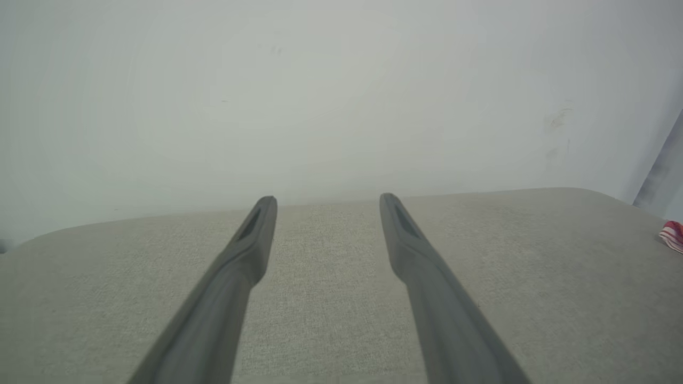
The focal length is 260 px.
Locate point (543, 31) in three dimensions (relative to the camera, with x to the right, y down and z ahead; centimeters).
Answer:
(46.6, -34.8, 58.5)

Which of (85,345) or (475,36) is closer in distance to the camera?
(85,345)

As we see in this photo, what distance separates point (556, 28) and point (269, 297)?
81.5 cm

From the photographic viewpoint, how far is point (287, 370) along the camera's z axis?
0.20m

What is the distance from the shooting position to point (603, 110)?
0.71 m

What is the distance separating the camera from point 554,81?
2.110 feet

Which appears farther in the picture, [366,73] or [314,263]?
[366,73]

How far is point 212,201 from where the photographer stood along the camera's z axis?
23.21 inches

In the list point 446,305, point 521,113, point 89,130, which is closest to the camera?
point 446,305

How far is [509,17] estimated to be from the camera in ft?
1.83

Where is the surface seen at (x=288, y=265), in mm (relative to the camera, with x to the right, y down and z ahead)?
(-61, 97, 302)

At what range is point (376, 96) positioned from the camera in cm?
56.9

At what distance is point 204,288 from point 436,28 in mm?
627

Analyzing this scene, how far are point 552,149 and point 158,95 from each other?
98.1 centimetres

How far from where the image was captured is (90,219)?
1.821ft

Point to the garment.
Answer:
[672, 235]

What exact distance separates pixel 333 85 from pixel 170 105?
32.1 centimetres

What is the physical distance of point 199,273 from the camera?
0.29m
